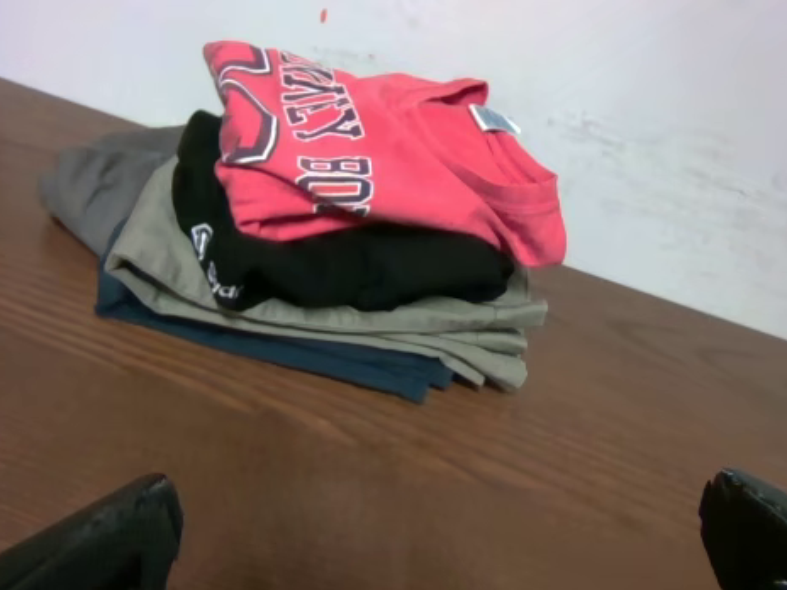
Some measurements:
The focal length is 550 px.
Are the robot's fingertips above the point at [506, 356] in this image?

nope

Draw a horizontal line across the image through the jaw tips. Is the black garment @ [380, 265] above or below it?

above

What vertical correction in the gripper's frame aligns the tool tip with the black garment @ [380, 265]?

down: 5.4 centimetres

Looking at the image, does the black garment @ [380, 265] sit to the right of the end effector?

nope

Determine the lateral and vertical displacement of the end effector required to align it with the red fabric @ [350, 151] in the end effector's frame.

left: 5.8 centimetres / up: 0.9 centimetres

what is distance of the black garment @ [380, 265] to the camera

34.0 centimetres

